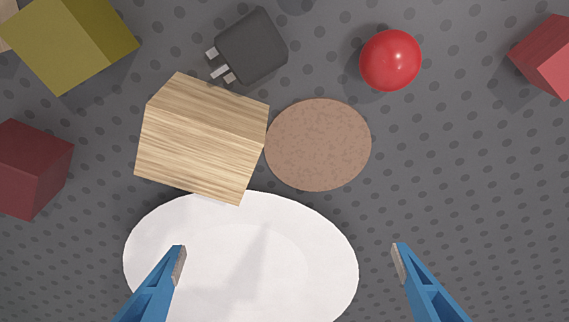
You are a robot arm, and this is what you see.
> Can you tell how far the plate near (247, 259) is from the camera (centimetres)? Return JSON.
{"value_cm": 37.4}
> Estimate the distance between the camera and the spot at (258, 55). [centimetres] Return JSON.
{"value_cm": 22.3}
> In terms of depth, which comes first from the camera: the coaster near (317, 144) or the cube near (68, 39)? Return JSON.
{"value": "cube"}
